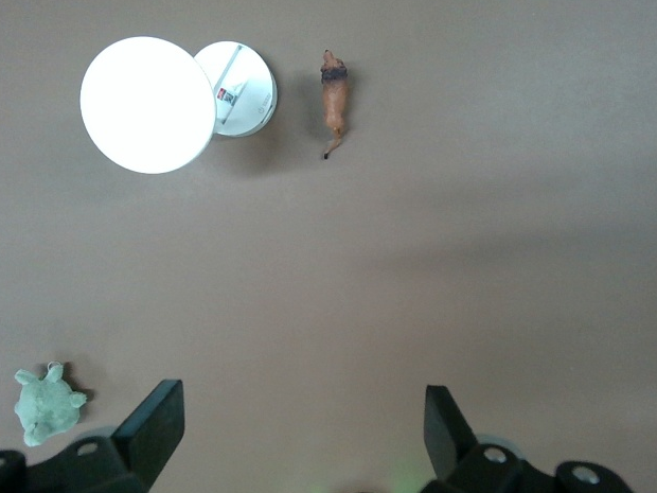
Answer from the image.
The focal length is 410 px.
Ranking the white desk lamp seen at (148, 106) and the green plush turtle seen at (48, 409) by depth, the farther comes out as the green plush turtle.
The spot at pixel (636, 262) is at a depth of 0.611 m.
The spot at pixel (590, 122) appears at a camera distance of 0.573 m.
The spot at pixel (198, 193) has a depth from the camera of 0.604 m.
